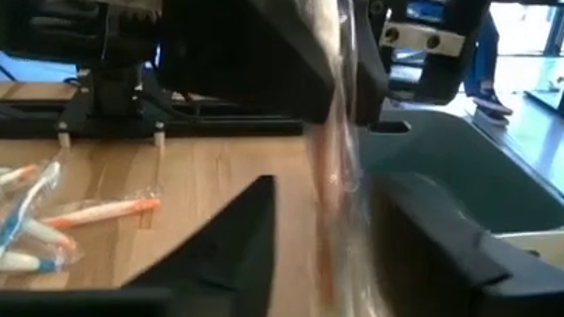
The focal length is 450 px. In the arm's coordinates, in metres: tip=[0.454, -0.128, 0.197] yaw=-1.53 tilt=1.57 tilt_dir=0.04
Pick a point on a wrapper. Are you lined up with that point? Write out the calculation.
Wrapper: pixel (329, 112)
Going straight down, the gripper lands at: (330, 189)
Gap right in the picture: about -0.003 m
Gap up in the picture: about 0.000 m
Picture right, in the arm's axes = (cos(yaw), sin(yaw)) = (cos(-1.53), sin(-1.53)) = (0.041, -0.999)
Picture up, in the arm's axes = (-sin(yaw), cos(yaw)) = (0.999, 0.041)
Move = gap right * picture right + gap up * picture up = -0.003 * (0.041, -0.999) + 0.000 * (0.999, 0.041) = (0.000, 0.003) m
Goal = tip + move = (0.454, -0.128) + (0.000, 0.003) = (0.454, -0.125) m
Distance to move = sqrt(0.000^2 + 0.003^2) = 0.003 m
Lined up (within 0.02 m)? 0.003 < 0.02, so yes
